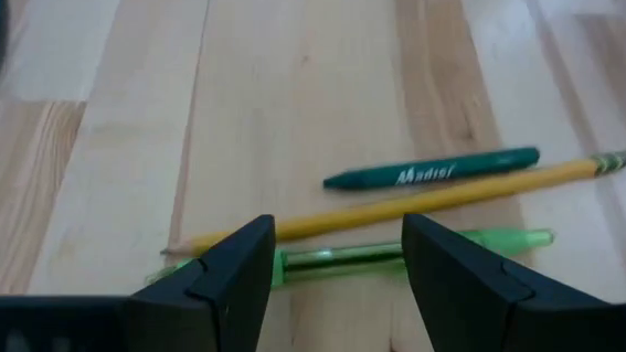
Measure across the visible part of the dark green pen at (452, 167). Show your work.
Real size ≈ 9.0 cm
Opposite edges: (324, 185), (539, 156)
Apparent size = √((539 - 324)² + (185 - 156)²) = 217 px
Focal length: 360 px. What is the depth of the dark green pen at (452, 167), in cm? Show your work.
Distance from the camera = focal length · real size / apparent size = 360 · 9.0 / 217 = 14.9 cm
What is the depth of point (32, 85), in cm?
15.5
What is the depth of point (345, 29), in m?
0.180
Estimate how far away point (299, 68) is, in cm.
16.7
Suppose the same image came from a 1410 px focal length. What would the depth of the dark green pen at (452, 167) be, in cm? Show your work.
Distance from the camera = focal length · real size / apparent size = 1410 · 9.0 / 217 = 58.5 cm
